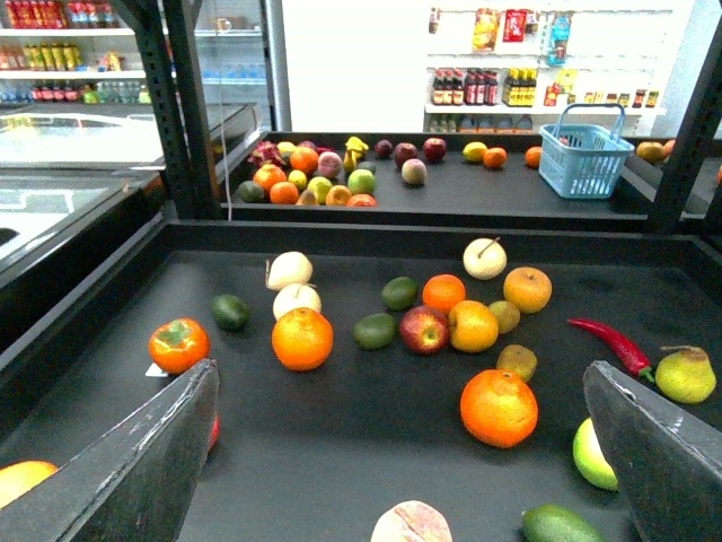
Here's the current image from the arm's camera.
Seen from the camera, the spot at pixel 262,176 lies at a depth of one thousand three hundred sixteen millimetres.
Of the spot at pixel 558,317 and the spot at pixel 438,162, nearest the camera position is the spot at pixel 558,317.
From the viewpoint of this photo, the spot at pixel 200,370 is ninety-one millimetres away.
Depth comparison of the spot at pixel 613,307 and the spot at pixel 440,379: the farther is the spot at pixel 613,307.
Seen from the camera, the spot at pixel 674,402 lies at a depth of six hundred forty-three millimetres.
